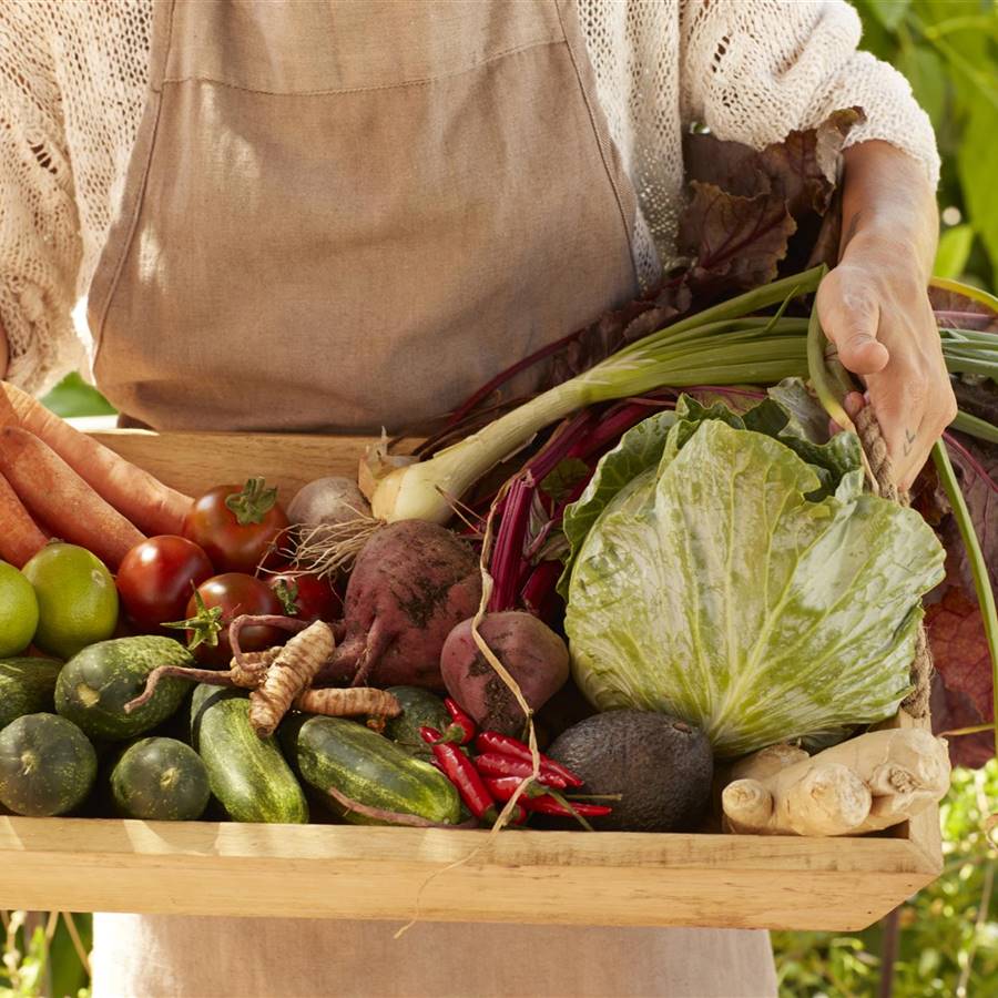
the cucumber at (369, 770) length (cm): 11.9
the white root vegetable at (838, 784) length (cm): 13.4
the cucumber at (369, 770) grip opening (cm): 5.5
the avocado real width (cm): 7.7
range the cucumber at (369, 770) to the avocado at (641, 767) (cm): 16.9
the white root vegetable at (838, 784) depth value (cm): 107.4
